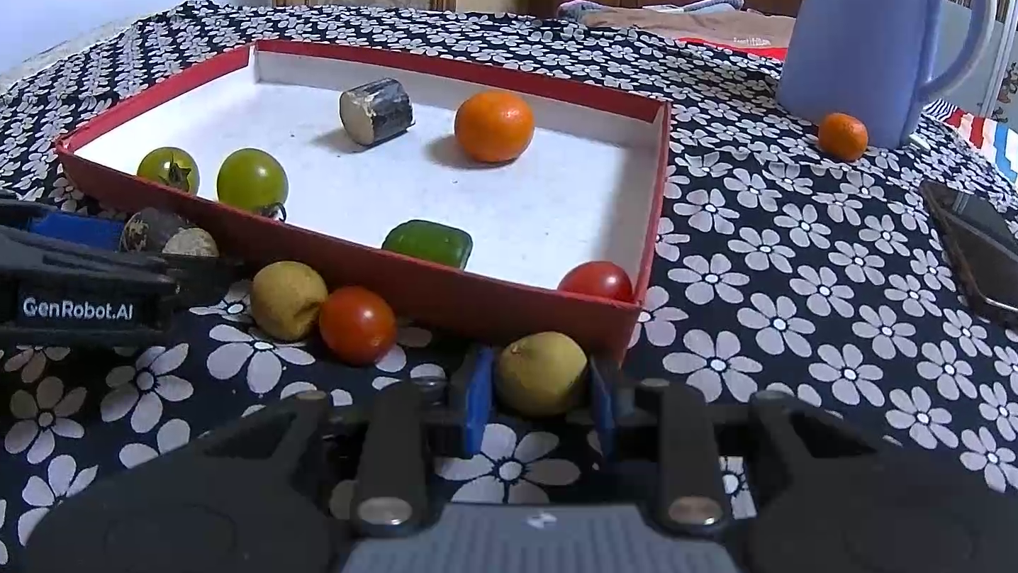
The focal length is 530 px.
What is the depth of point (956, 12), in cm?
231.6
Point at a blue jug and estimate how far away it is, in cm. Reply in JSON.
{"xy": [864, 39], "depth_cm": 39.3}
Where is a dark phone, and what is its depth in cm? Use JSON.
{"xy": [963, 215], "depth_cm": 29.8}
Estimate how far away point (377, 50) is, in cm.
33.9
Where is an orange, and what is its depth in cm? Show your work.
Location: (493, 125)
Endpoints: (454, 126), (534, 126)
Span in the image = 534 − 454 = 80 px
True span ≈ 4.3 cm
Depth = focal length × true span / span in the image = 530 × 4.3 / 80 = 28.5 cm
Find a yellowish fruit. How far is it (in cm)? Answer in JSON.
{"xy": [289, 291], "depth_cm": 16.0}
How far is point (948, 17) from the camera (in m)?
2.373
